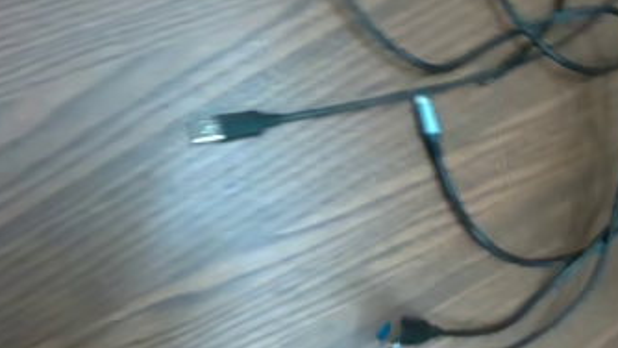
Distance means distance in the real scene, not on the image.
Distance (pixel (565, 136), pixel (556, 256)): 3.3 in
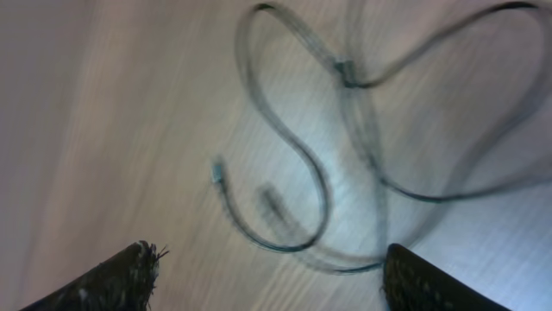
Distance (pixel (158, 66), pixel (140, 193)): 6.8 in
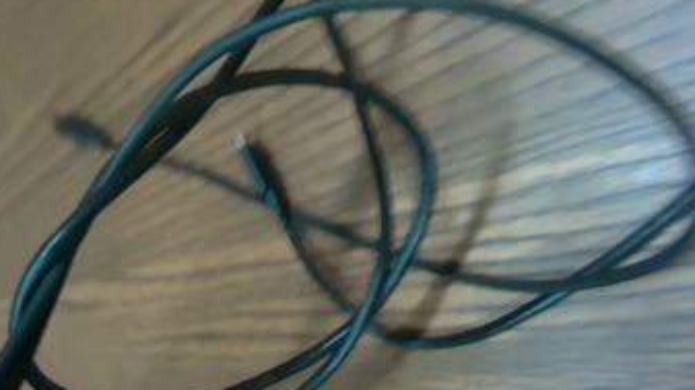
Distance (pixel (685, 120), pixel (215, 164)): 7.5 in
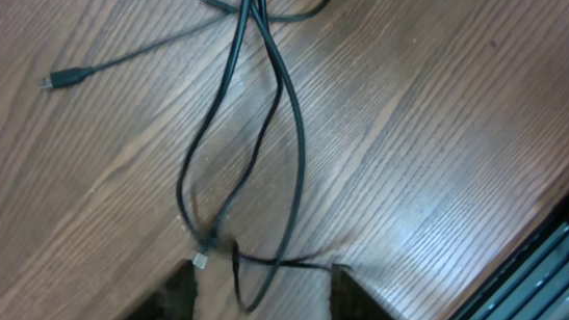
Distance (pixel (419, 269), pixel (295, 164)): 6.7 in
